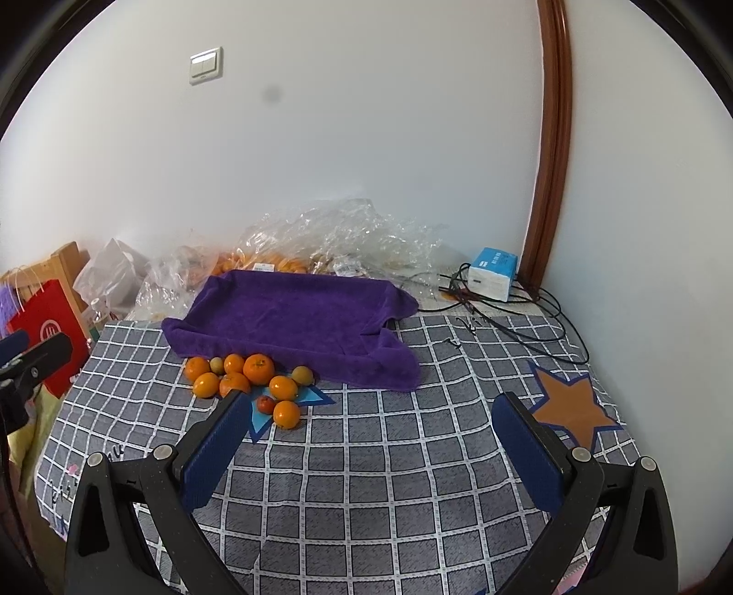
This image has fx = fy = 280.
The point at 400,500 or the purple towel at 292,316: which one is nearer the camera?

the point at 400,500

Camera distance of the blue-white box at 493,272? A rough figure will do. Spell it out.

five hundred fourteen millimetres

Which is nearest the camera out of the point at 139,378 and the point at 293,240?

the point at 139,378

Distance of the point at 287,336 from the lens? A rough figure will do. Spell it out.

four hundred twenty-five millimetres

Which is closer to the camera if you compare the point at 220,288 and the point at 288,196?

the point at 220,288

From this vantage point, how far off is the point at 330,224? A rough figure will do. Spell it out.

five hundred eighty-nine millimetres

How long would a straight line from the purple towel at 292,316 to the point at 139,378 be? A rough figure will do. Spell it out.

two hundred ninety millimetres

